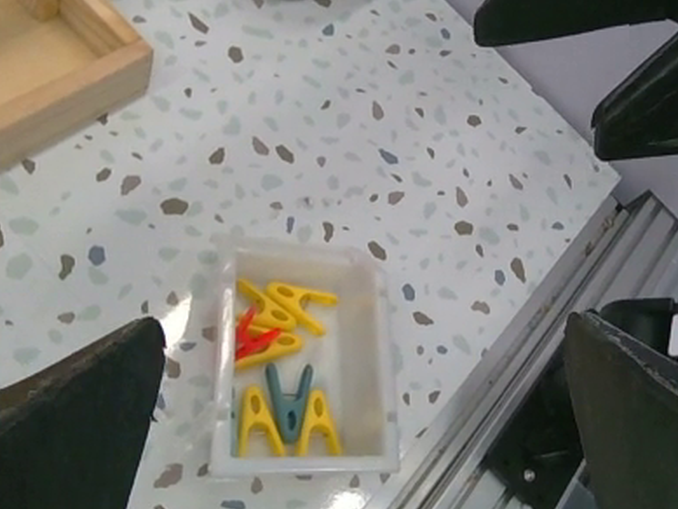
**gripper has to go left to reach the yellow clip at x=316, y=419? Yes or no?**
yes

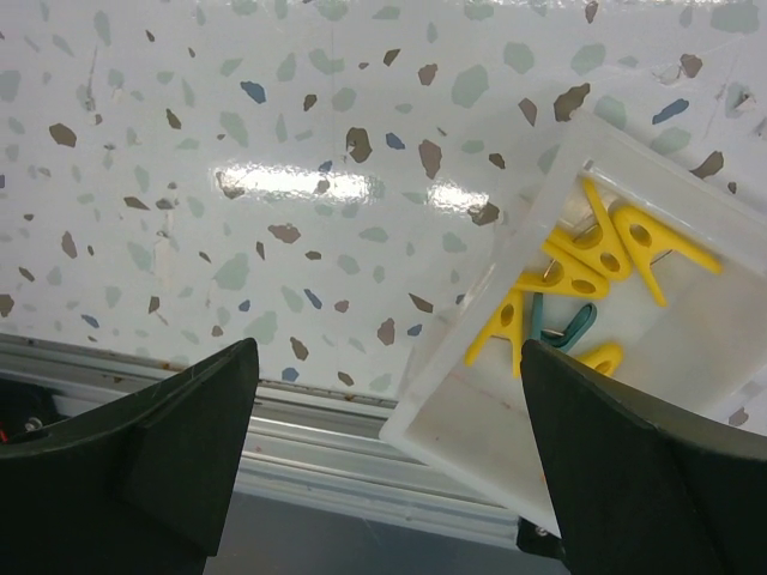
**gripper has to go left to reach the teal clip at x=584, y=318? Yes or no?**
no

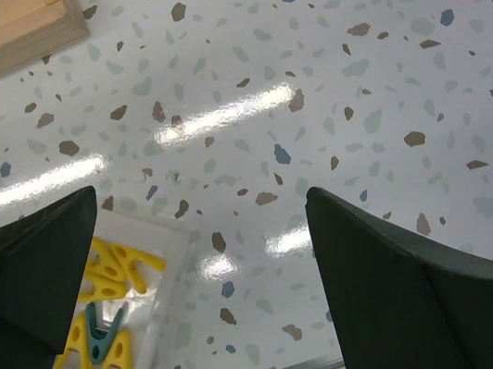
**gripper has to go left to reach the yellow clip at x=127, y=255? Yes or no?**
yes

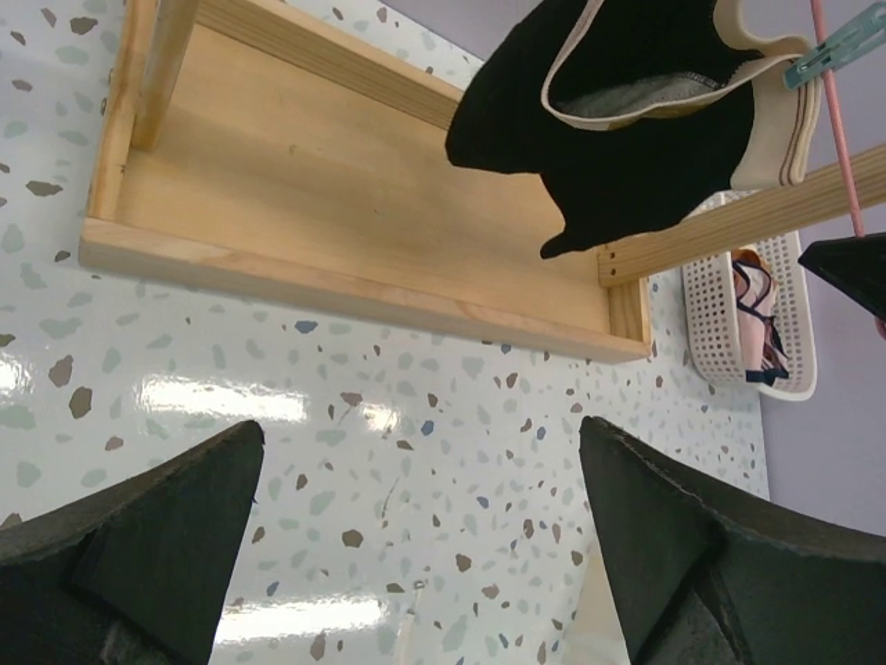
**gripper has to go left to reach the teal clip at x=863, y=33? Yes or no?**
no

